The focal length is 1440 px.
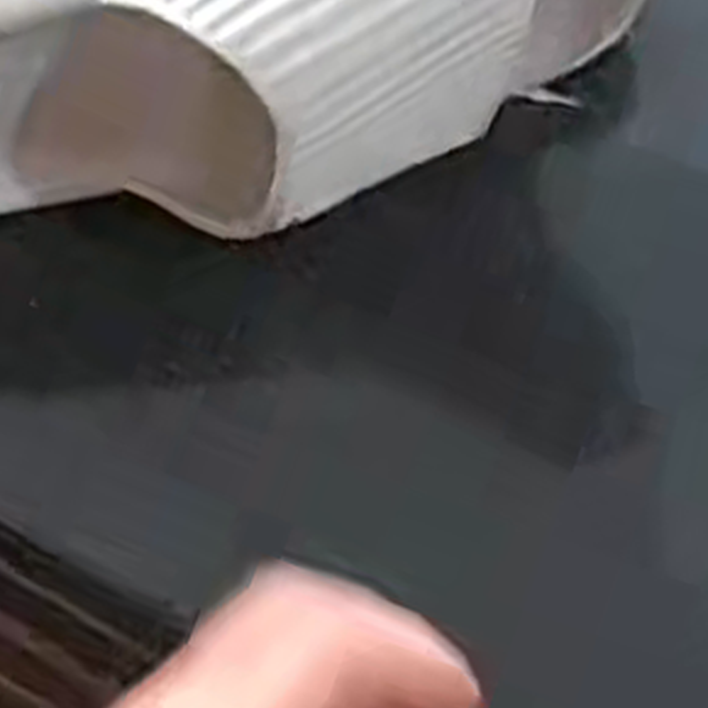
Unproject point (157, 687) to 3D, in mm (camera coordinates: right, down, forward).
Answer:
(-41, 70, 295)

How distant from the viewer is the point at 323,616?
307 millimetres

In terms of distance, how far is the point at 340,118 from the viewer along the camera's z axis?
1.248 ft

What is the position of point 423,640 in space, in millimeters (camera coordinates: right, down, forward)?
(15, 62, 309)

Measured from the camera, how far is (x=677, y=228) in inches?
25.28

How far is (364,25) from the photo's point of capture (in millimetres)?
364

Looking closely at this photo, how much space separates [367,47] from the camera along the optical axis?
1.207ft

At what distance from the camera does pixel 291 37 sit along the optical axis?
36.0cm

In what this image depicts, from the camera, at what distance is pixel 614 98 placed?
0.523 meters

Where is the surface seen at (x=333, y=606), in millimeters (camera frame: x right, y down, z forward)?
(-5, 55, 310)

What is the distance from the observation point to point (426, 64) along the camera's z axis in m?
0.387

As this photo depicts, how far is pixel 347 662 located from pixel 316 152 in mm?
149

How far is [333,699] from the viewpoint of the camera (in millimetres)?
294

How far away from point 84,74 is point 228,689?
0.222 meters
